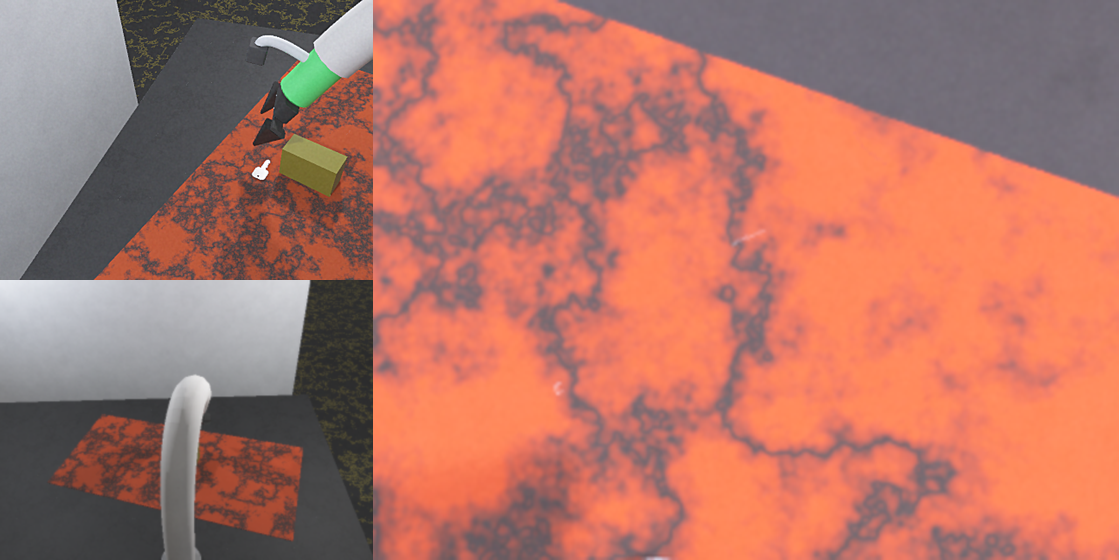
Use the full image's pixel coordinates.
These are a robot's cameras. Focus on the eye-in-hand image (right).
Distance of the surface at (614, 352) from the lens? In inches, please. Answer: 8.1 inches.
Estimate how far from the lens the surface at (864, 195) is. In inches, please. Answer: 8.1 inches.
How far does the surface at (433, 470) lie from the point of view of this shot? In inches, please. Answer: 8.1 inches.
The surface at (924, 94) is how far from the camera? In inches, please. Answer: 8.3 inches.
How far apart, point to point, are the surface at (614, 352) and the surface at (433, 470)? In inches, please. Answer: 1.5 inches.
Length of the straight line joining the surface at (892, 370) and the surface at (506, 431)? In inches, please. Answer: 2.6 inches.
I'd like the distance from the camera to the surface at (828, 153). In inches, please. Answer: 8.2 inches.
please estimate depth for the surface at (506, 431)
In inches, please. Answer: 8.1 inches.
